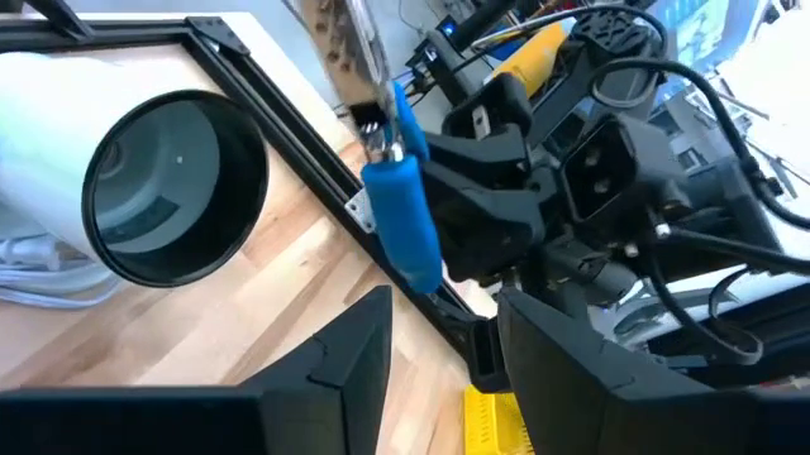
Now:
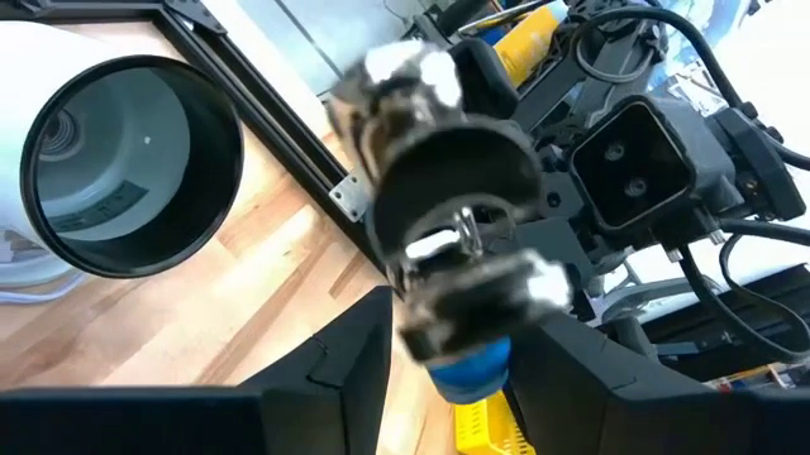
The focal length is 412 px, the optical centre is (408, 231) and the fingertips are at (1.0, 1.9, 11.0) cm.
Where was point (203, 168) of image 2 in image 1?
[230, 187]
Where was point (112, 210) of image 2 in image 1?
[148, 224]
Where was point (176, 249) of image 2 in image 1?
[207, 261]
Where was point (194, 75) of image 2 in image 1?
[227, 104]
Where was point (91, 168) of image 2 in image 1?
[130, 185]
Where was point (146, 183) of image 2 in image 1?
[178, 199]
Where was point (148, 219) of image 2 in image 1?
[181, 232]
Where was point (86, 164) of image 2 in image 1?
[125, 182]
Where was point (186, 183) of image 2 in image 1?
[215, 200]
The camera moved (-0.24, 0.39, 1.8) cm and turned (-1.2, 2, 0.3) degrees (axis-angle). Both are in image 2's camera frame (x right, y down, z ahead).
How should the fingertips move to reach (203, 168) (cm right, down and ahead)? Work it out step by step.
In image 1: (230, 187)
Lens distortion: small
With the camera's turn undone = (230, 187) rotated by (1.2, -2, -0.3) degrees = (212, 178)
Disparity in y = 178 - 168 = 10 px
Pixels from centre = 178 - 231 = -53 px
Depth = (focal length * move down - pixels from centre * move ahead) / disparity = (412 * 0.39 - (-53) * 1.8) / 10 = (160.68 - (-95.4)) / 10 = 256.08 / 10 = 25.6 cm
Right of the camera ≈ -12.9 cm
Down from the camera ≈ -3.9 cm
From the fingertips = (right, down, depth) - fingertips = (-12.9, -3.9, 25.6) - (1.0, 1.9, 11.0) = (-13.9, -5.8, 14.6) cm
Would the fingertips close on that exact spot? no
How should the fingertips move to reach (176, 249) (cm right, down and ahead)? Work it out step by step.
In image 1: (207, 261)
Lens distortion: small, but the shift is too small to rely on once the turn is undone
Estimated depth ≈ 22.7 cm
Right of the camera = (x - centre x) * depth / focal length = (176 - 408) * 22.7 / 412 = -12.8 cm
Down from the camera = (y - centre y) * depth / focal length = (249 - 231) * 22.7 / 412 = 1.0 cm
From the fingertips = (right, down, depth) - fingertips = (-12.8, 1.0, 22.7) - (1.0, 1.9, 11.0) = (-13.8, -0.9, 11.7) cm
Would the fingertips close on that exact spot? no
